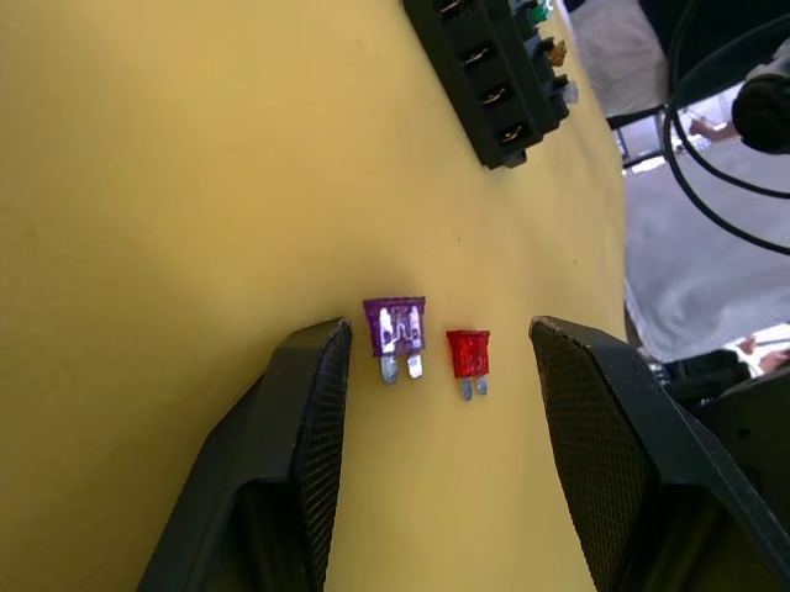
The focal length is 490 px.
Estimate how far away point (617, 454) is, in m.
0.062
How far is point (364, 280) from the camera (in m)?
0.109
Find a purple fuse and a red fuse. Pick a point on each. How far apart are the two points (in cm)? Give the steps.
Purple fuse: pixel (395, 333), depth ≈ 10.3 cm
Red fuse: pixel (468, 357), depth ≈ 13.0 cm
Offset across the image ≈ 2.1 cm
Depth offset = 13.0 - 10.3 = 2.7 cm
Total distance = √(offset across the image² + depth offset²) = √(2.1² + 2.7²) = 3.4 cm
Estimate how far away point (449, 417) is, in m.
0.121
